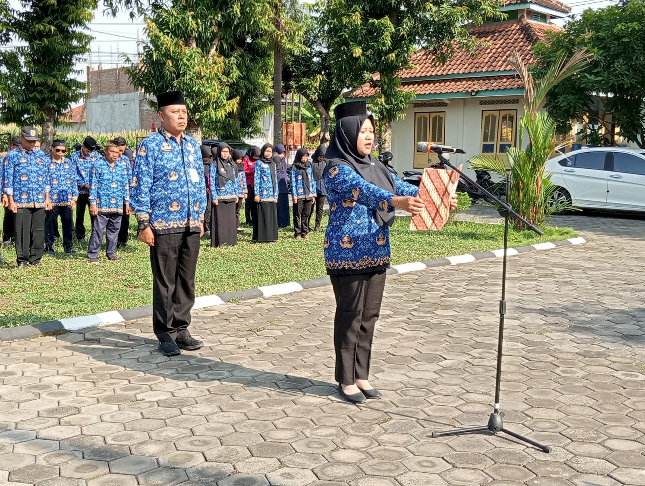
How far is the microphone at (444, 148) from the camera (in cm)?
395.3
